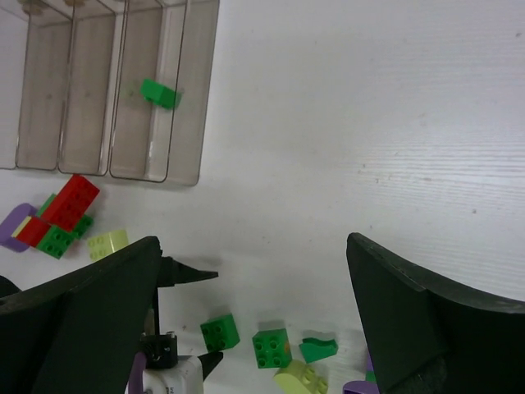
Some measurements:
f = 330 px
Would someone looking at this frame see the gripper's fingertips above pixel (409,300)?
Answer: Yes.
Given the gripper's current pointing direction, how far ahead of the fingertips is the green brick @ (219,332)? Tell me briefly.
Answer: Roughly 3.0 centimetres.
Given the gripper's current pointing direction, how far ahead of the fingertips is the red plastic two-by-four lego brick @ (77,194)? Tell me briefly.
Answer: Roughly 17.1 centimetres.
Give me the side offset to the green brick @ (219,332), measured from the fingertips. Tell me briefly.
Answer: Best guess: 4.2 centimetres left.
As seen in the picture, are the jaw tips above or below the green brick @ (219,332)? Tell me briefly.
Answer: The jaw tips appear above the green brick @ (219,332) in the picture.
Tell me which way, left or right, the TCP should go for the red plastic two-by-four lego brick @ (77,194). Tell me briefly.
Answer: Left, judging by the image.
